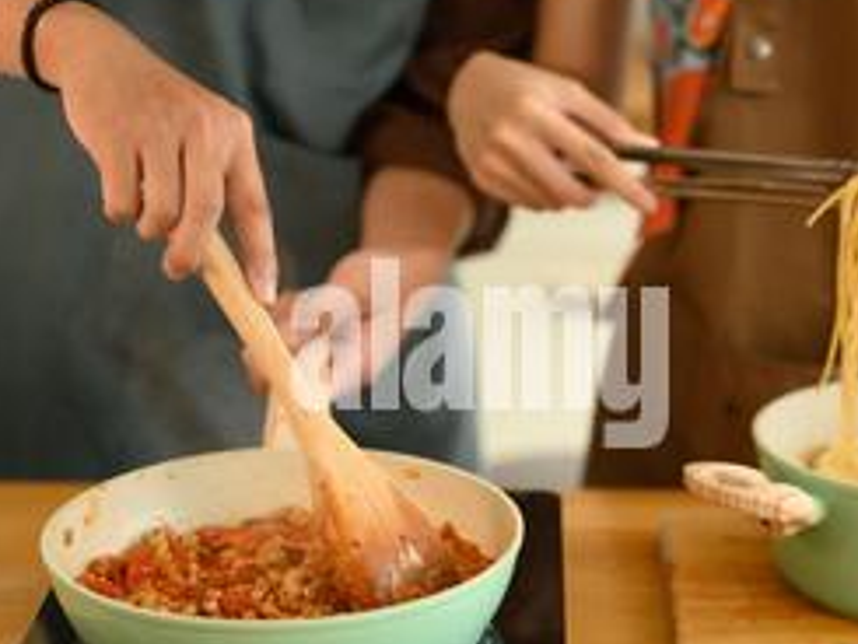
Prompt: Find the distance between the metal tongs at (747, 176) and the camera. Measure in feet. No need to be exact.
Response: 6ft

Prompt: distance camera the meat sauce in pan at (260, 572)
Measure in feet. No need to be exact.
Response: 5ft

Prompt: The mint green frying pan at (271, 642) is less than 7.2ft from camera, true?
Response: Yes

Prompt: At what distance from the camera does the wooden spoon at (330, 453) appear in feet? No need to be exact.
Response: 5ft

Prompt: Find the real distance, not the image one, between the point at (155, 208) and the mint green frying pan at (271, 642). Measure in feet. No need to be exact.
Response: 1ft

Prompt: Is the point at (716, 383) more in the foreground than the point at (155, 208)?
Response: No

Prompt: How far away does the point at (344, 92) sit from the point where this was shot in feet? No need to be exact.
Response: 7ft

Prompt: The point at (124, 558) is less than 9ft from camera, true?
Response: Yes

